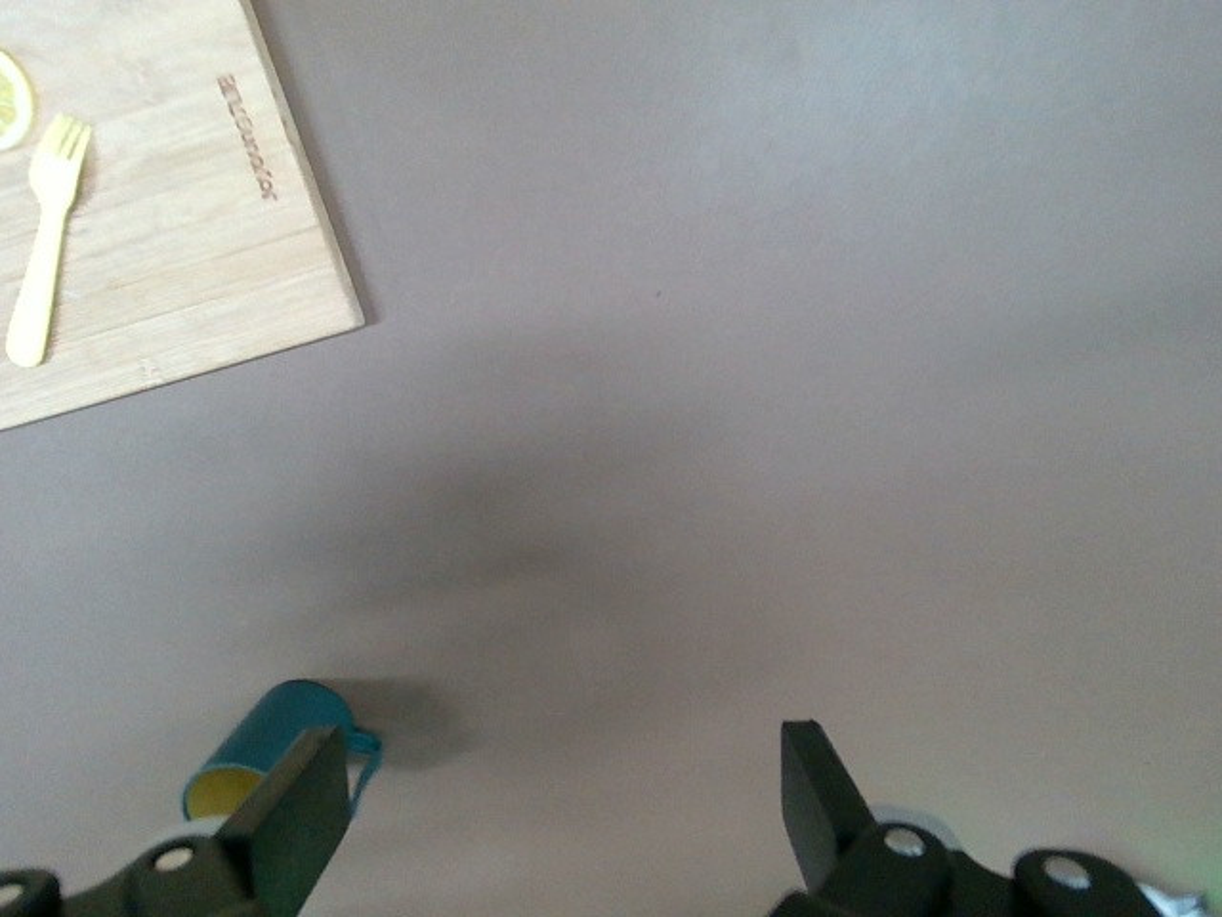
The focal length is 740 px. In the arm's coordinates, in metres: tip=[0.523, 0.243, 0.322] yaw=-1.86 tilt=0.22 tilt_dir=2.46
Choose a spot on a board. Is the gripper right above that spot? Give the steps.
Board: pixel (201, 266)
Spot straight below the gripper: (636, 391)
Offset right in the picture ≈ -0.276 m
Offset up in the picture ≈ 0.084 m
Picture right, in the arm's axes = (cos(yaw), sin(yaw)) = (cos(-1.86), sin(-1.86)) = (-0.285, -0.958)
Picture up, in the arm's axes = (-sin(yaw), cos(yaw)) = (0.958, -0.285)
Move = offset right × picture right + offset up × picture up = -0.276 × (-0.285, -0.958) + 0.084 × (0.958, -0.285) = (0.159, 0.240) m
Target = tip + move = (0.523, 0.243) + (0.159, 0.240) = (0.682, 0.483) m
Distance to move = √(0.159² + 0.240²) = 0.288 m
Lined up (within 0.02 m)? 0.288 ≥ 0.02, so no
